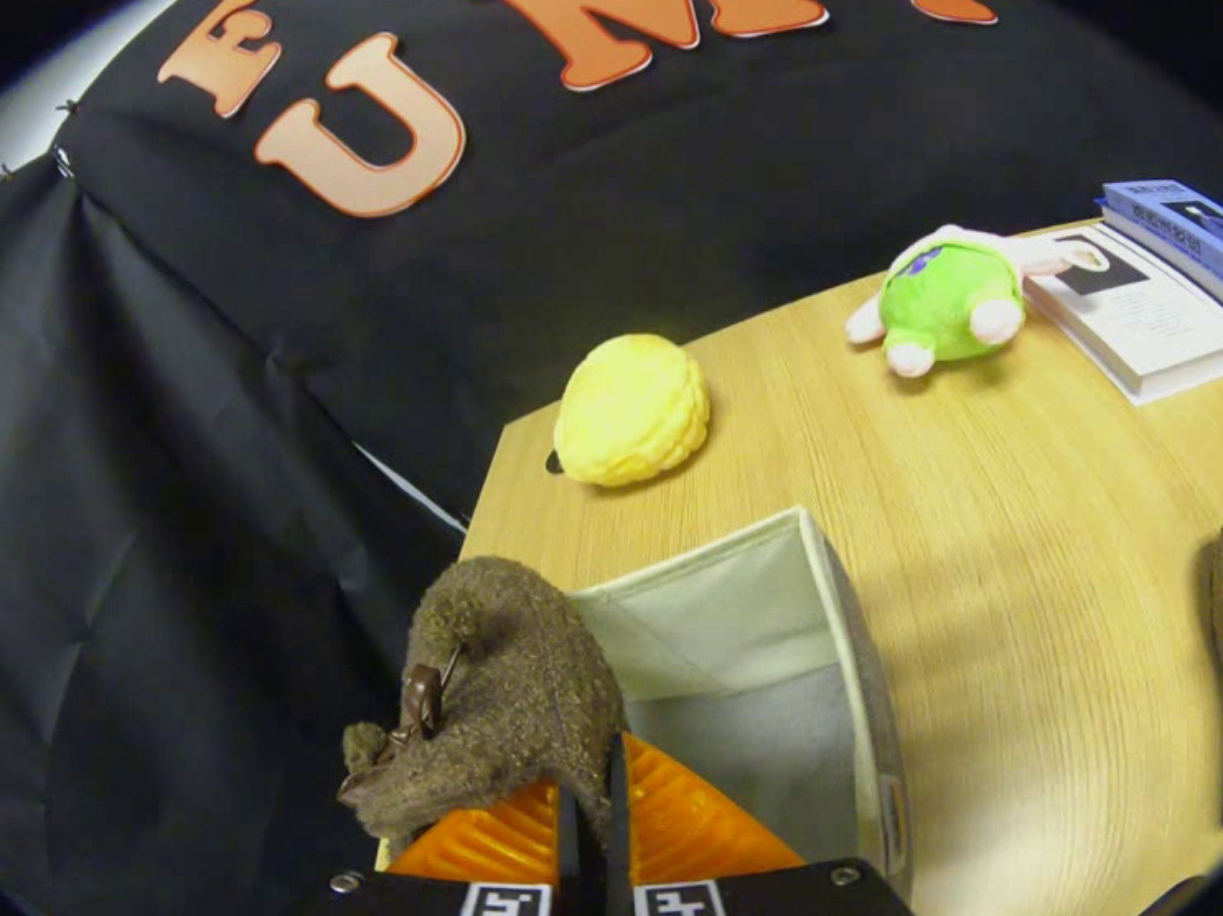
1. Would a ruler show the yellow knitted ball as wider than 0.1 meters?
yes
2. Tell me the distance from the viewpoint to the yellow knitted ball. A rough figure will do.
I'd estimate 0.45 meters.
